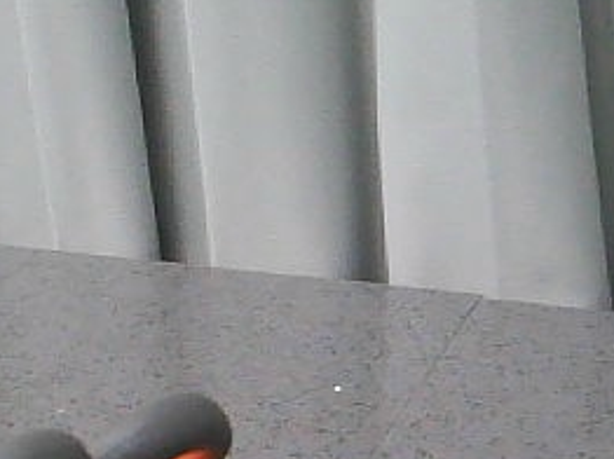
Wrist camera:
Query: Report the depth value at pixel (521, 183).
Result: Approximately 0.64 metres.
Query: Judge whether pixel (453, 410) lies more than 0.7 metres away from the camera. (Y/N)
Result: N.
Query: Measure the straight-line distance from pixel (502, 66) to pixel (237, 144).
Result: Approximately 0.17 metres.
Query: Pixel (113, 272) is how far from the camera?
Result: Approximately 0.73 metres.
Query: Give me the depth of pixel (502, 66).
Result: Approximately 0.62 metres.
